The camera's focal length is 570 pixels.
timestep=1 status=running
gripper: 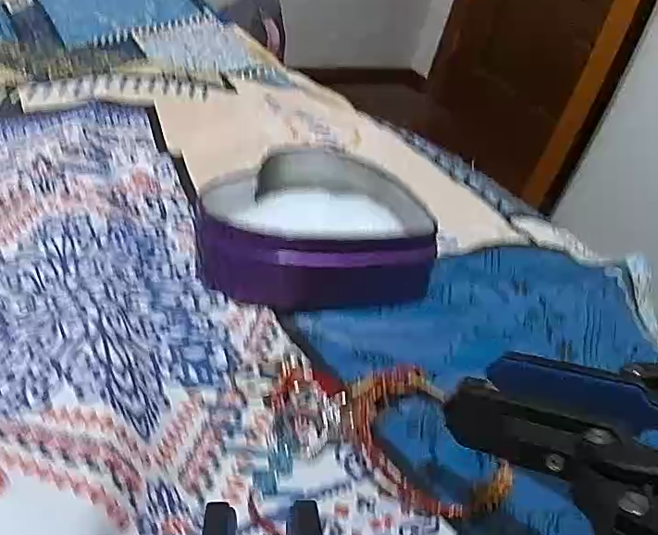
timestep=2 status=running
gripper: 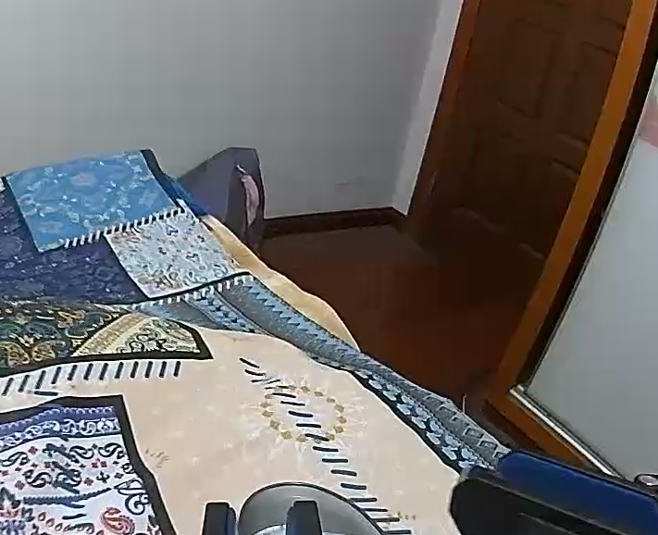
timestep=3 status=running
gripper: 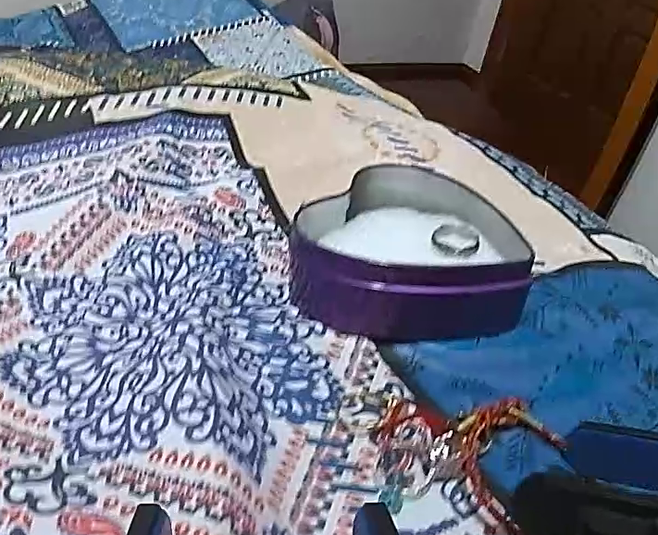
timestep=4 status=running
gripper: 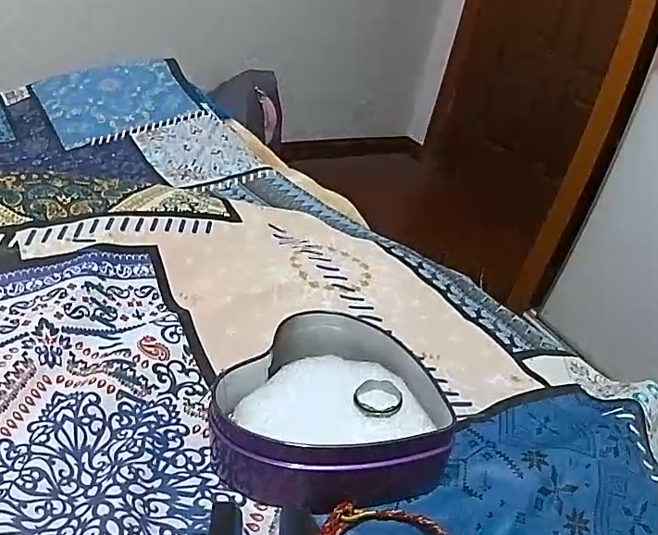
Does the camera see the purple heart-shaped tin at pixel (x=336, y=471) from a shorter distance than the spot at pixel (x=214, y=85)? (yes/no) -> Yes
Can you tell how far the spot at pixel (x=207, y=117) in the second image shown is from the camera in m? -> Approx. 1.589 metres
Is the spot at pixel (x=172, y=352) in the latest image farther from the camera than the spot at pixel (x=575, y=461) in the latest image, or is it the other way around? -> The spot at pixel (x=172, y=352) in the latest image
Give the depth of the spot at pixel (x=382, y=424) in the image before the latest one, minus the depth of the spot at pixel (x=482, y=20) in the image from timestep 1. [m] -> -1.742 metres
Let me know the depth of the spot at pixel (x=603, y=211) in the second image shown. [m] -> Approx. 1.107 metres
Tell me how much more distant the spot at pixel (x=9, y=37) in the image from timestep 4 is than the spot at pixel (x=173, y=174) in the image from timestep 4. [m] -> Approx. 0.524 metres
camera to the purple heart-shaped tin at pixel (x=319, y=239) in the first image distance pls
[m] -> Approx. 0.212 metres
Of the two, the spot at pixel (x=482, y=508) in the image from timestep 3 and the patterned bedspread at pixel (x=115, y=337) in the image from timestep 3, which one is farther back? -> The patterned bedspread at pixel (x=115, y=337) in the image from timestep 3
